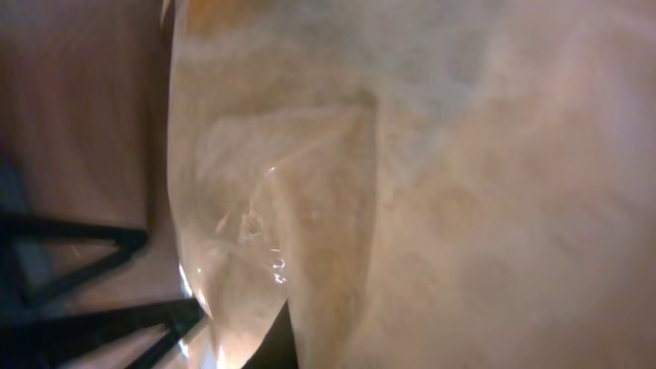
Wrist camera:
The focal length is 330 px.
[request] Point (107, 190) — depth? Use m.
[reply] 0.223 m
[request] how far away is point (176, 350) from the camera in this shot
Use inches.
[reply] 5.8 in
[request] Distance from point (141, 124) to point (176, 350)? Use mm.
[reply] 110 mm
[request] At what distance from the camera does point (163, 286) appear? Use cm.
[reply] 19.9 cm
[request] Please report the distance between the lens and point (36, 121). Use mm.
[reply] 308 mm
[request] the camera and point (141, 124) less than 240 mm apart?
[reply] yes
